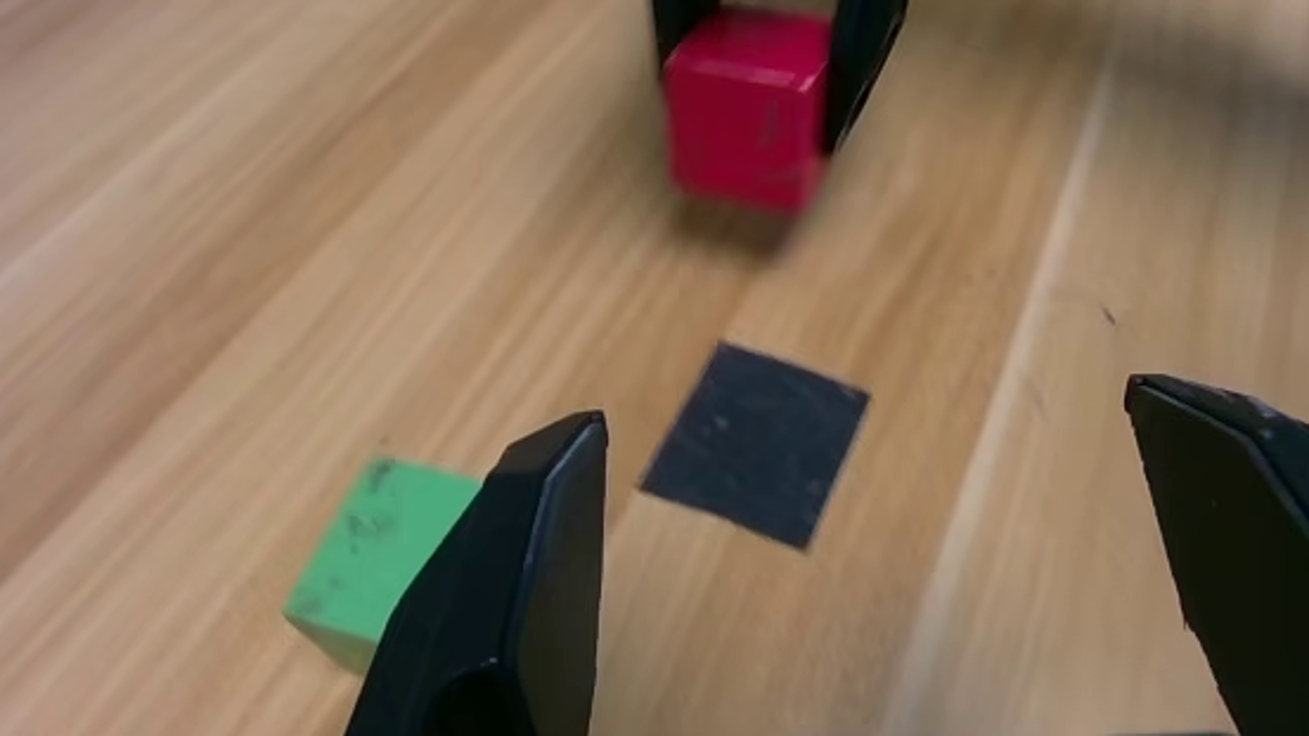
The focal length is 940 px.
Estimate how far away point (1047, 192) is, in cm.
31.8
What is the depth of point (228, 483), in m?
0.256
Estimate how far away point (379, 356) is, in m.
0.281
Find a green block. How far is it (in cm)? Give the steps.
Pixel: (379, 562)
Opposite edges: (317, 644), (428, 468)
Size in the image = sqrt((428 - 317)^2 + (644 - 468)^2) = 208 px
Real size: about 4.4 cm
Depth = focal length * real size / size in the image = 940 * 4.4 / 208 = 19.9 cm
